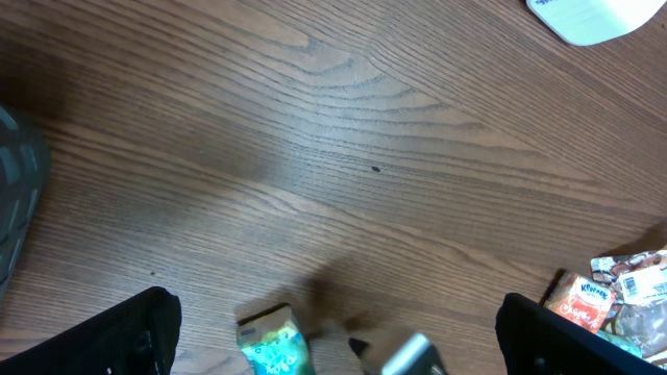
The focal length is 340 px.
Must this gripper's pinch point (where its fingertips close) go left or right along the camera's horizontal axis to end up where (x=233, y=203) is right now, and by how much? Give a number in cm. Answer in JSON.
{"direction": "left", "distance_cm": 8.1}

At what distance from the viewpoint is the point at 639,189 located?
410 mm

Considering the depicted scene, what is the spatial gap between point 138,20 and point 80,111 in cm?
7.4

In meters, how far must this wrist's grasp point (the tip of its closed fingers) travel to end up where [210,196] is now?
0.200

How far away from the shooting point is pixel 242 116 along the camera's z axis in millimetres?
261

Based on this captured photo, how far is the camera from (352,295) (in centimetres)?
32.7

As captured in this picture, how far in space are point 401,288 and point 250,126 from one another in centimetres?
21.4

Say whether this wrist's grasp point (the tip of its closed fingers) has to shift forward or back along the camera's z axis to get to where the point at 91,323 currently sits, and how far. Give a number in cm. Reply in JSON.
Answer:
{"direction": "back", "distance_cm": 2.5}

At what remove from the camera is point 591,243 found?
1.338 feet

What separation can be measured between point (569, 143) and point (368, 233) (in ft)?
0.802

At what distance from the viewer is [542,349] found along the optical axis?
7.6 centimetres

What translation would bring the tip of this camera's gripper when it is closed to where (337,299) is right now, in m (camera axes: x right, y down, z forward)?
(0.003, 0.072, 0.227)

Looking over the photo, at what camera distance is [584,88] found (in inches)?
13.79

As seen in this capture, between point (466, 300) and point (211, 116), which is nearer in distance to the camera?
point (211, 116)

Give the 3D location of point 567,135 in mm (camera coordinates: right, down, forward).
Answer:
(249, -57, 359)

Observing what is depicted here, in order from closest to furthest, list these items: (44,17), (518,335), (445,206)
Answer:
(518,335), (44,17), (445,206)

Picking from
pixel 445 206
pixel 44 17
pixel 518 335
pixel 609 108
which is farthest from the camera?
pixel 609 108

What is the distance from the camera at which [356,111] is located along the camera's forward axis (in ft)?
0.939

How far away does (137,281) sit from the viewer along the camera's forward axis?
266 millimetres

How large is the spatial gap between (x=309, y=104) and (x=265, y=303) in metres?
0.178

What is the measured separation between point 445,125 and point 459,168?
4.5 cm

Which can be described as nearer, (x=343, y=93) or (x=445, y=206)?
(x=343, y=93)

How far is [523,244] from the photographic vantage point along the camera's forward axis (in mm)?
376

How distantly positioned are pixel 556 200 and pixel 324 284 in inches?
10.80

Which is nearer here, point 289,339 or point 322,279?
point 289,339

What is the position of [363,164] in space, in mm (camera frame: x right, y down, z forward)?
(25, -22, 299)

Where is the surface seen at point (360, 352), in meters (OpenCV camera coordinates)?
(0.023, 0.149, 0.307)
